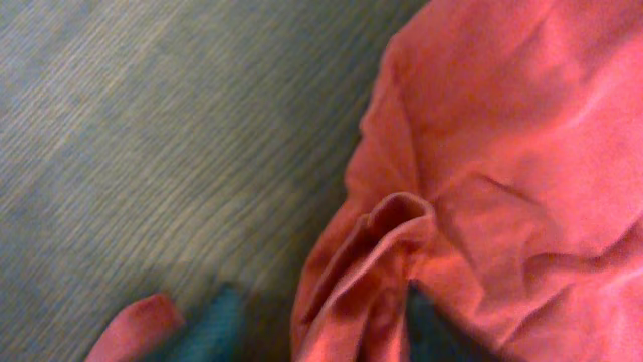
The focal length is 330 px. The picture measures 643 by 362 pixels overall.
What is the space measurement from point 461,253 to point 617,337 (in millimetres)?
71

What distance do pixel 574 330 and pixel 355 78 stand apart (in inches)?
5.42

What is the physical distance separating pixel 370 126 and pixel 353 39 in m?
0.05

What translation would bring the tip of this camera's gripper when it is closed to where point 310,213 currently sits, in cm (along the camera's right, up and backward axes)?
(-0.4, 2.0, -4.5)

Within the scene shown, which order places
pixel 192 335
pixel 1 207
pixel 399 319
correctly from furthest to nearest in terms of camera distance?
pixel 1 207 > pixel 399 319 > pixel 192 335

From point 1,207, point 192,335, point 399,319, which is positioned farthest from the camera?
point 1,207

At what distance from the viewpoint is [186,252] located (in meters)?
0.14

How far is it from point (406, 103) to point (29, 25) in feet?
0.58

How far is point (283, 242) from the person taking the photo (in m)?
0.14

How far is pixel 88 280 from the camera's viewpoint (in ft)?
0.45

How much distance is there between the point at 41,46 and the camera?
0.15 m

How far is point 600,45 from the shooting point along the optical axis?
0.472ft

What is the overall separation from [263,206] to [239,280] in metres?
0.03

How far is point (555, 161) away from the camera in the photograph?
138 millimetres

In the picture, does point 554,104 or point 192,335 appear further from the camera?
point 554,104

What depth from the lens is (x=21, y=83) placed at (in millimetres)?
148

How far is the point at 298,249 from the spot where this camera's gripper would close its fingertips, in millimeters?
44

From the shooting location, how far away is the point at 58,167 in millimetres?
143

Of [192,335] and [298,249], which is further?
[298,249]

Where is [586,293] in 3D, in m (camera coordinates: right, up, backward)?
(0.107, -0.045, -0.131)

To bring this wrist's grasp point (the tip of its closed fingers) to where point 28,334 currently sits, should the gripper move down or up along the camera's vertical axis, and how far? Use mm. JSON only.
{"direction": "down", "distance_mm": 30}

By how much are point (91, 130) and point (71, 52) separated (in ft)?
0.13

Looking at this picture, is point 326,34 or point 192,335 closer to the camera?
point 192,335

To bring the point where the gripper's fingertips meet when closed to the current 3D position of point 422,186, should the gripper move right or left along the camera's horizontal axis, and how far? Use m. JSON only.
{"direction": "right", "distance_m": 0.042}

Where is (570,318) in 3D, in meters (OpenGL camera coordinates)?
(0.099, -0.055, -0.130)

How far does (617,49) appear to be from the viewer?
145mm

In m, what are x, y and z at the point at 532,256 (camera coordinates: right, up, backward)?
(0.086, -0.031, -0.133)
